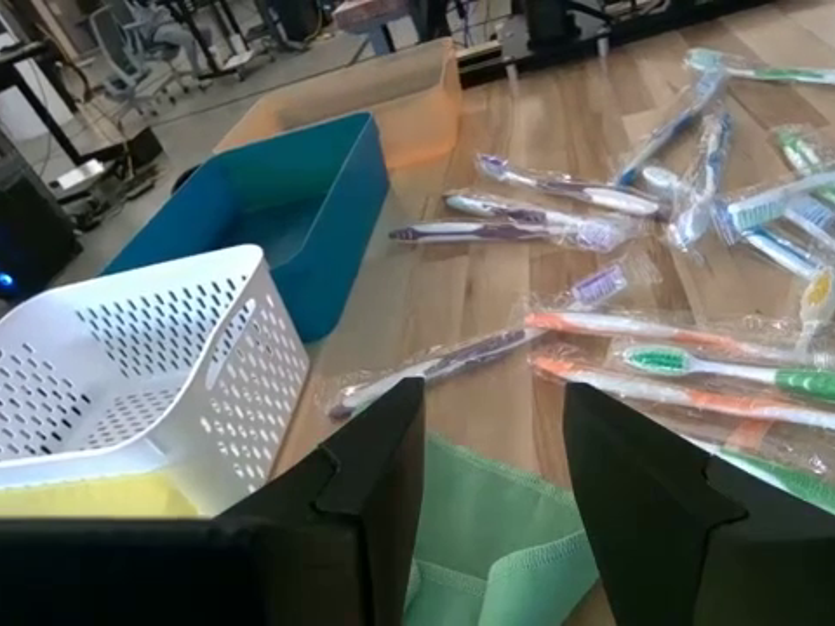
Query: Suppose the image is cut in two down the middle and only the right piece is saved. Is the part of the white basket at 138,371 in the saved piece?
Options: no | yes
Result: no
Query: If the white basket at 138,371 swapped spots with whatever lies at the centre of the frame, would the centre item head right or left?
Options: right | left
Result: left
